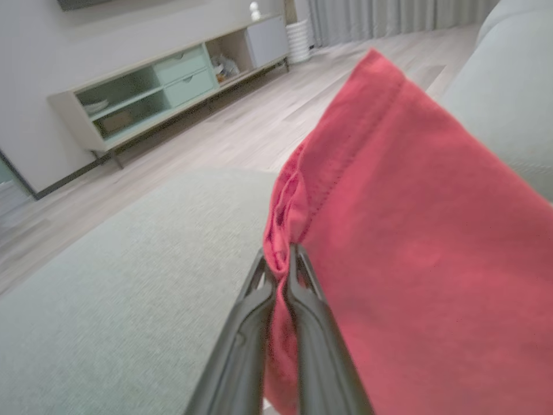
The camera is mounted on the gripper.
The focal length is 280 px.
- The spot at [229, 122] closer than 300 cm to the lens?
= yes
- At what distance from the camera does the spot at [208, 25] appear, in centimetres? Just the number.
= 244.4
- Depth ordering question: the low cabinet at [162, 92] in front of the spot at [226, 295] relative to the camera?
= no
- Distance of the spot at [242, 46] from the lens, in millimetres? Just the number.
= 2424
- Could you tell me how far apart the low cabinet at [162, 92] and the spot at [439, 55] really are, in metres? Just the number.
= 1.919
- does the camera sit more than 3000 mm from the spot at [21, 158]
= no
